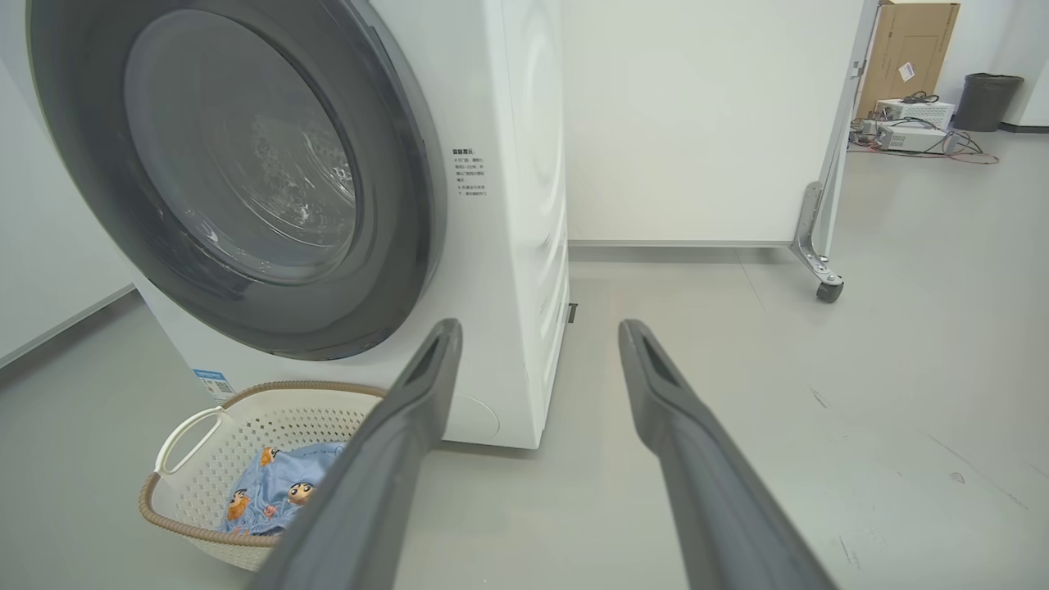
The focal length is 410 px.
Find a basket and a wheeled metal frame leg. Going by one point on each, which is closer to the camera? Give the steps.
Basket: at (285, 415), depth ≈ 60.8 cm
Wheeled metal frame leg: at (803, 248), depth ≈ 98.5 cm
Compare the depths: 60.8 < 98.5
Closer: basket
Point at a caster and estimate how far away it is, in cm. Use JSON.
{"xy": [828, 292], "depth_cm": 88.2}
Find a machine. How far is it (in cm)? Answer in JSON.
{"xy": [311, 144], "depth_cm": 44.1}
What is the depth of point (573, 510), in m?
0.541
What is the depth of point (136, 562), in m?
0.517
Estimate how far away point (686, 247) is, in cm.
115.5
